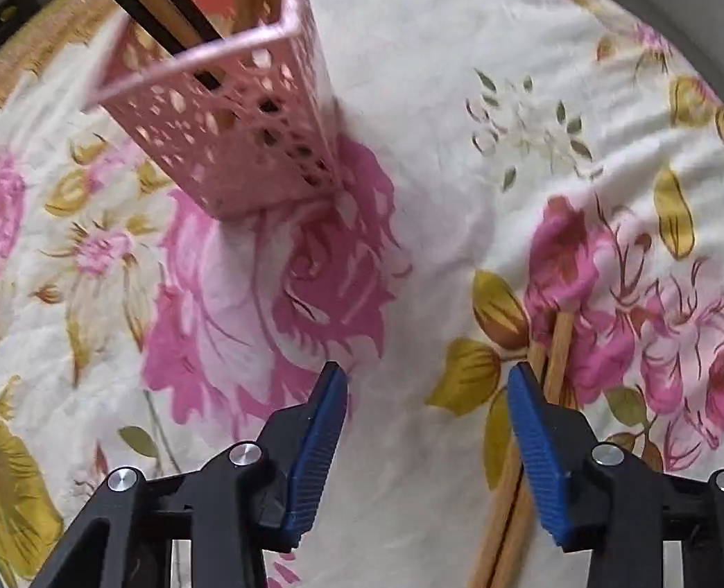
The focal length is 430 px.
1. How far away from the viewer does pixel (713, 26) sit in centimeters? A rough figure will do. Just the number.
38
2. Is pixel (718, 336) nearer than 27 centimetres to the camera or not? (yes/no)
yes
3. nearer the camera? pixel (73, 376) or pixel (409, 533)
pixel (409, 533)
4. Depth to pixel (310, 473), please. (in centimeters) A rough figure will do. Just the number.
8
